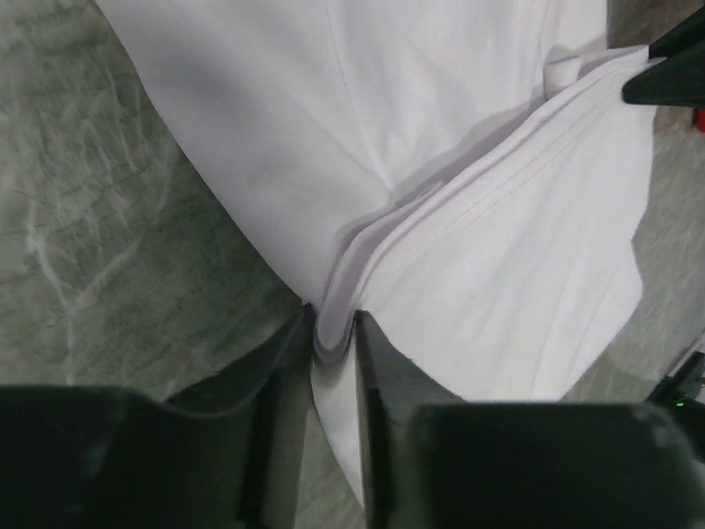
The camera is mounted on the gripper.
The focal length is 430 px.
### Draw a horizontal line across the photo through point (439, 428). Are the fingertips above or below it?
above

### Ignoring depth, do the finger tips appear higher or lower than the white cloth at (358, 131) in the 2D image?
lower

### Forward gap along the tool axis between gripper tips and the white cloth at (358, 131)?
6.6 cm

